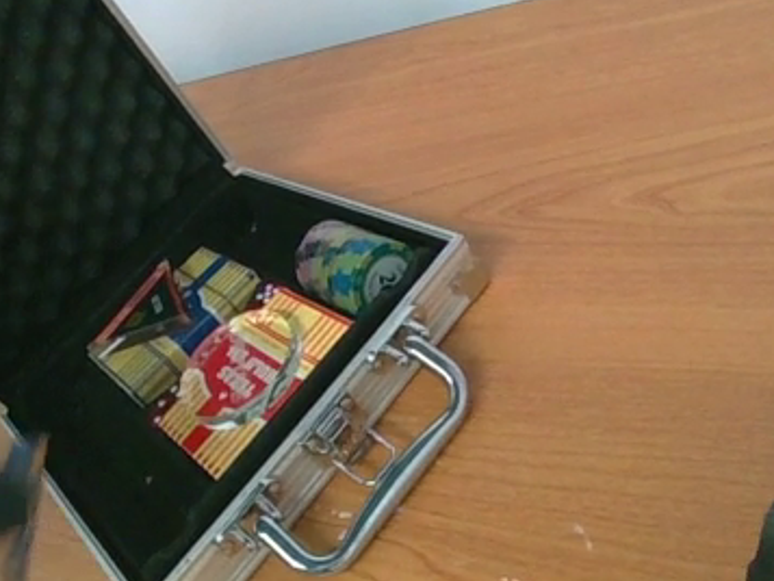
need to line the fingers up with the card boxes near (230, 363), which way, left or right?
Left.

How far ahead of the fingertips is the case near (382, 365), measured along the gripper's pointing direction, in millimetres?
About 224 millimetres.

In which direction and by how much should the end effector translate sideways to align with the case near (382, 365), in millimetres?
Right by 13 millimetres.

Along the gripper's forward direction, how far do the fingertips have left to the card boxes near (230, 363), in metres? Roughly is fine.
About 0.25 metres.

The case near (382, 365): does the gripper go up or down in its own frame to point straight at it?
Down.

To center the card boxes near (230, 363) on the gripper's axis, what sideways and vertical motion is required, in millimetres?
Left by 57 millimetres, then down by 168 millimetres.

